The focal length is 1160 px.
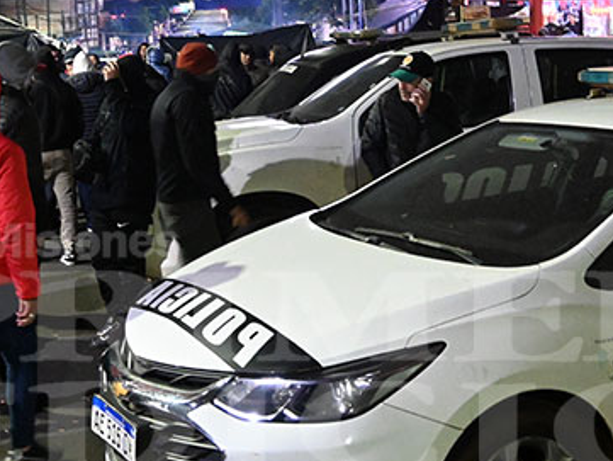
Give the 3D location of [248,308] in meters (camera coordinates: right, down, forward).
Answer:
(-0.20, 0.26, 3.96)

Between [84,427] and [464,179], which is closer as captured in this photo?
[464,179]

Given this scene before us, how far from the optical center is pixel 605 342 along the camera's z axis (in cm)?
381

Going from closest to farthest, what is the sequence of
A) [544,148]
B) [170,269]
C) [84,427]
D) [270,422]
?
[270,422], [544,148], [84,427], [170,269]

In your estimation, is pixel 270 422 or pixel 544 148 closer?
pixel 270 422

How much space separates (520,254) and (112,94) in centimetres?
420

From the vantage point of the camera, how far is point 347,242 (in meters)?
4.50

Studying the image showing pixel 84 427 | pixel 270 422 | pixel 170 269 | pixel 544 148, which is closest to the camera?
pixel 270 422

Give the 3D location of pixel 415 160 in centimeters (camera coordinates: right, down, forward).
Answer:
(49, -32, 523)

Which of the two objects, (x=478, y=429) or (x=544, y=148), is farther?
(x=544, y=148)

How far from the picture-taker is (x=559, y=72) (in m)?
8.71

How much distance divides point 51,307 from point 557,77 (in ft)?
13.5

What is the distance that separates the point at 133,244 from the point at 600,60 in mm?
3829

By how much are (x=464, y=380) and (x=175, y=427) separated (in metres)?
0.95

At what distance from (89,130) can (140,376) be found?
6.71 m

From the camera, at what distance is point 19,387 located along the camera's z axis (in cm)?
506

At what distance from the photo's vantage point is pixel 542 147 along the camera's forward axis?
189 inches

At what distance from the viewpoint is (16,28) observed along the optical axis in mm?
18447

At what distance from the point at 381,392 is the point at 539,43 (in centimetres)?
573

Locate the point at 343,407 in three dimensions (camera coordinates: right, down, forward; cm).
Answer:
(11, 53, 353)

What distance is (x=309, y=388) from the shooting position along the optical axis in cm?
357

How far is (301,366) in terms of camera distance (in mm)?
3608

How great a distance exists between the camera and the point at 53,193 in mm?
10494
